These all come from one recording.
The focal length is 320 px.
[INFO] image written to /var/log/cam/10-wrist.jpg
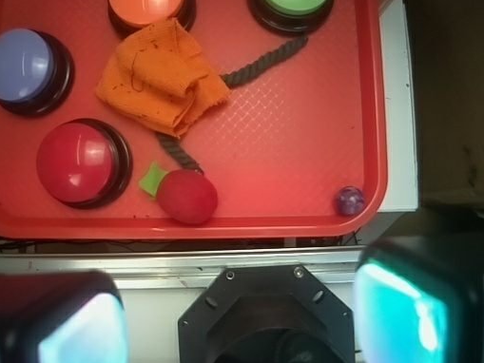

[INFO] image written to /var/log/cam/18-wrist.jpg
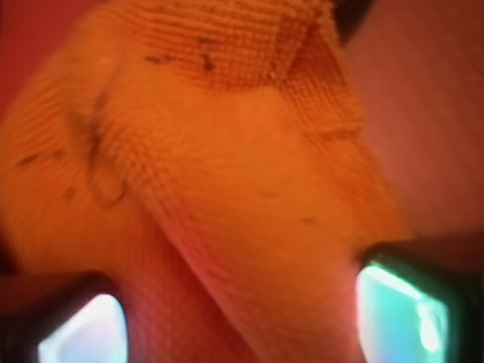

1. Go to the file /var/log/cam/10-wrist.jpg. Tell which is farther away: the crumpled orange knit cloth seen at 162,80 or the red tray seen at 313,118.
The red tray is farther.
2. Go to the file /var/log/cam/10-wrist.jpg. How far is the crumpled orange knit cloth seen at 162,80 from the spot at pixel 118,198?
I get 4.9 inches.
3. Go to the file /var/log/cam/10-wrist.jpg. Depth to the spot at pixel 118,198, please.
11.8 inches, roughly.
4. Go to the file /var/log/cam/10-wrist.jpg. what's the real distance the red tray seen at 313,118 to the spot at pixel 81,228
~9.7 inches
